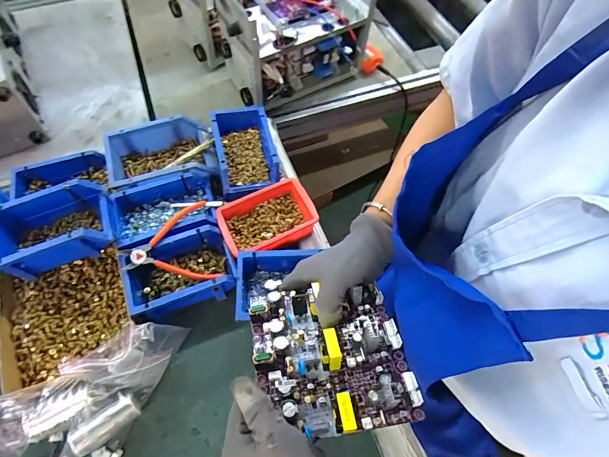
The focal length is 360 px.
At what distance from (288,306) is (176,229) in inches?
9.61

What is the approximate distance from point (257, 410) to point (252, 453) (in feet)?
0.11

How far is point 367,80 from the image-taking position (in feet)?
2.76

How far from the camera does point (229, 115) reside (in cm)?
64.6

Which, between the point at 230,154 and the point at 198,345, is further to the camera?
the point at 230,154

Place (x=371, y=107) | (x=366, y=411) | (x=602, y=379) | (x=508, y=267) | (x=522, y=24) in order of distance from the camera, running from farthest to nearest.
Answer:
(x=371, y=107)
(x=366, y=411)
(x=522, y=24)
(x=508, y=267)
(x=602, y=379)

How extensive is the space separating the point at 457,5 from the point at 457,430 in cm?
147.8

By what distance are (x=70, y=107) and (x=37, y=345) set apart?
0.55m

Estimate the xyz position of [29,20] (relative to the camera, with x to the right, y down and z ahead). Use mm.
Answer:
(-735, -554, 905)

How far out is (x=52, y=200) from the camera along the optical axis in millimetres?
509

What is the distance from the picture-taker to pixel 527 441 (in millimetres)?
232

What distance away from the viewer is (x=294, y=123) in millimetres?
793

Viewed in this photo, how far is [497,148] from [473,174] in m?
0.03

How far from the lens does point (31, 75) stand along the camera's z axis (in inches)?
31.49

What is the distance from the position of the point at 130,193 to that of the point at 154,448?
0.37m

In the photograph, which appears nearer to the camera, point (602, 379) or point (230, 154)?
point (602, 379)

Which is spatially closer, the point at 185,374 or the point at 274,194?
the point at 185,374

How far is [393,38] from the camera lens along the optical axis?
955mm

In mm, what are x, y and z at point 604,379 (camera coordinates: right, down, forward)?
(152, 77, 196)

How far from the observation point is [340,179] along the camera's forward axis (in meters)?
1.47

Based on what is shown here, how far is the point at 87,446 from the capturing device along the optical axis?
16.29 inches

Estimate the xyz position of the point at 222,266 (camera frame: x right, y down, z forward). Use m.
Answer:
(-0.132, 0.060, 0.562)

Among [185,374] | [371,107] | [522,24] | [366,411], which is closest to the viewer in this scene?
[522,24]
